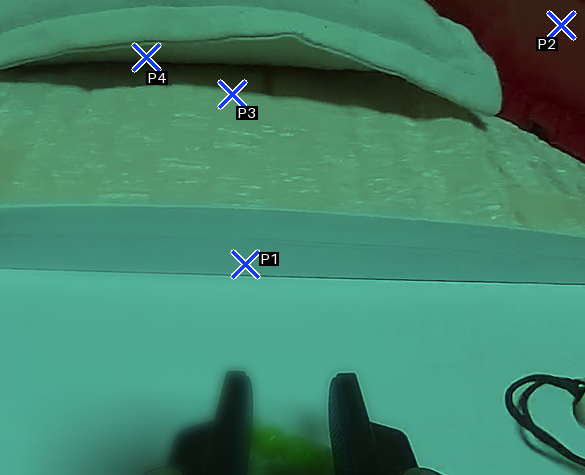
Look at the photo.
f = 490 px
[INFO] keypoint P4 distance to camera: 29.5 centimeters
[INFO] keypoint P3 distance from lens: 31.3 centimeters
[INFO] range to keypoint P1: 19.9 centimeters
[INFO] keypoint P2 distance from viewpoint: 40.2 centimeters
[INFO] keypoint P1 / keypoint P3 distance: 15.7 centimeters
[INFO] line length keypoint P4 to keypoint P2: 38.8 centimeters
